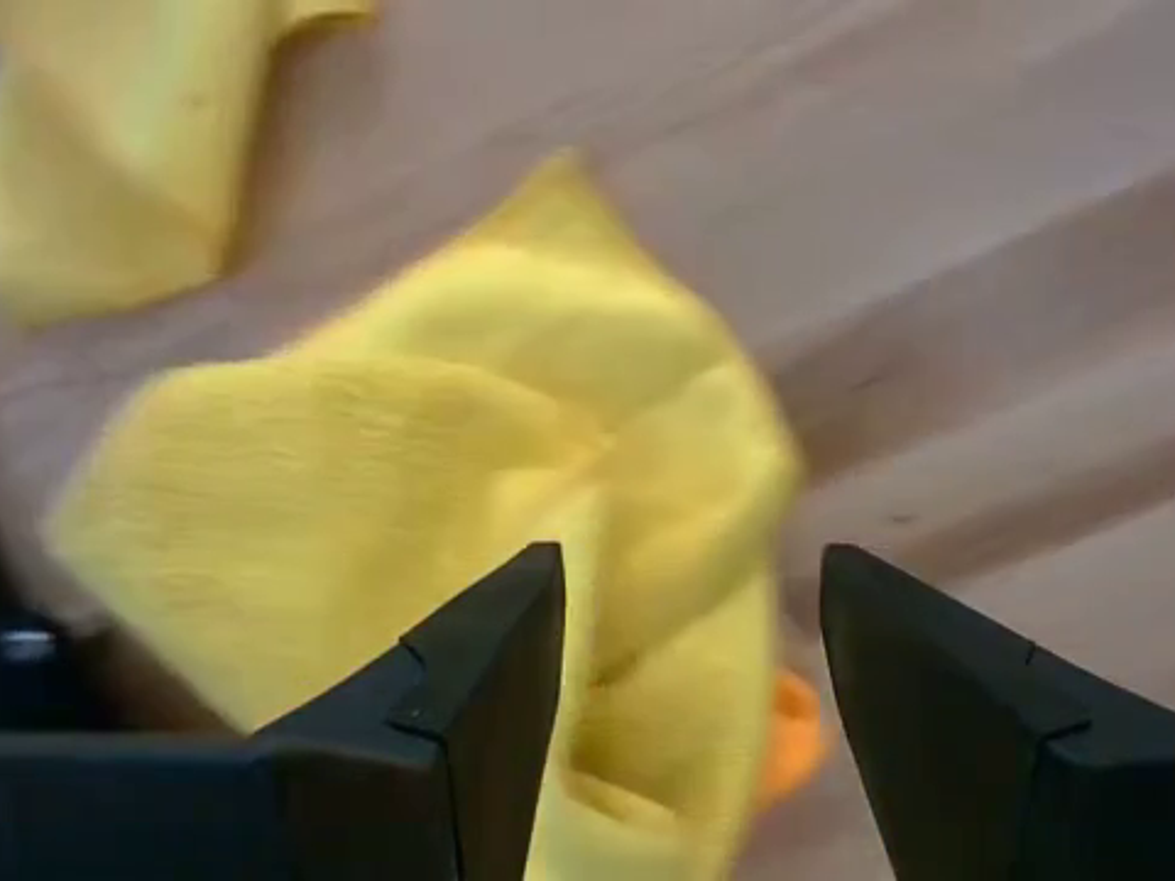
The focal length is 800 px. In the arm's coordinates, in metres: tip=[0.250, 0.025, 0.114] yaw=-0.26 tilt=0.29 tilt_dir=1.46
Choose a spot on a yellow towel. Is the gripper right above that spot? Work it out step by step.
Yellow towel: pixel (99, 174)
Where the gripper would land: (687, 495)
Offset right in the image ≈ -0.162 m
Offset up in the image ≈ 0.088 m
Image right, in the arm's axes = (cos(yaw), sin(yaw)) = (cos(-0.26), sin(-0.26)) = (0.966, -0.257)
Image up, in the arm's axes = (-sin(yaw), cos(yaw)) = (0.257, 0.966)
Move = offset right × image right + offset up × image up = -0.162 × (0.966, -0.257) + 0.088 × (0.257, 0.966) = (-0.134, 0.127) m
Goal = tip + move = (0.250, 0.025) + (-0.134, 0.127) = (0.116, 0.152) m
Distance to move = √((-0.134)² + 0.127²) = 0.185 m
Lined up (within 0.02 m)? 0.185 ≥ 0.02, so no
